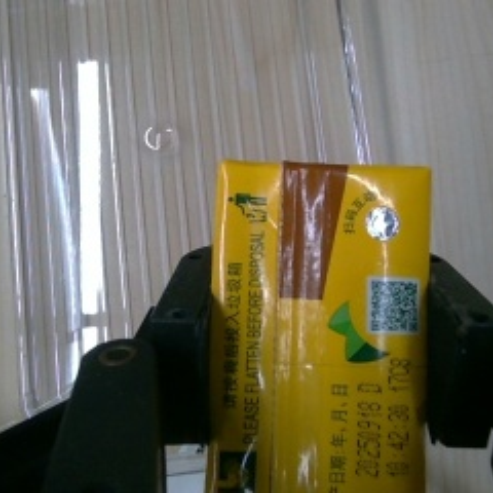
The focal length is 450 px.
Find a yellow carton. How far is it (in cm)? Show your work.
Position in the image: (342, 278)
Edge pixels: (215, 325), (424, 329)
Span in the image = √((424 - 215)² + (329 - 325)²) = 209 px
Real span ≈ 3.6 cm
Distance = focal length · real span / span in the image = 450 · 3.6 / 209 = 7.8 cm
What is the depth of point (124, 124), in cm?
22.1
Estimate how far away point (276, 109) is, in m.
0.222
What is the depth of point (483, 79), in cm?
22.6
